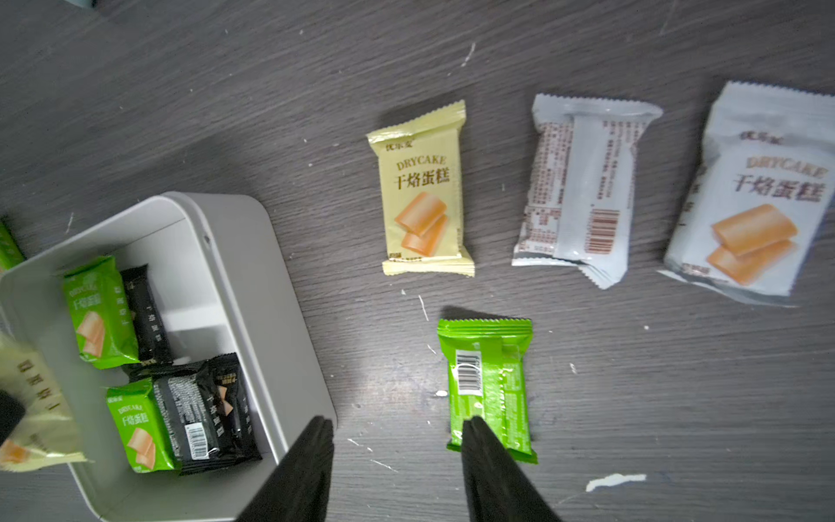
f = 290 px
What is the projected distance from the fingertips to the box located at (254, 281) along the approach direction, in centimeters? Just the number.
8.9
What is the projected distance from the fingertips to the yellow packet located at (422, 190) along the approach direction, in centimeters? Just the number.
10.0
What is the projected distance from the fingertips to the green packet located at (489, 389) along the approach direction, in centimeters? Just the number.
6.1
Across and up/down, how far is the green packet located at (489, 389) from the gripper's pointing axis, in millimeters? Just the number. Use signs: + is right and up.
(48, -52)
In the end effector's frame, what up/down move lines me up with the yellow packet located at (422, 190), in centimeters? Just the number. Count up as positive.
4.8
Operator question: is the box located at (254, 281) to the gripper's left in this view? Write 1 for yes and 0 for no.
1
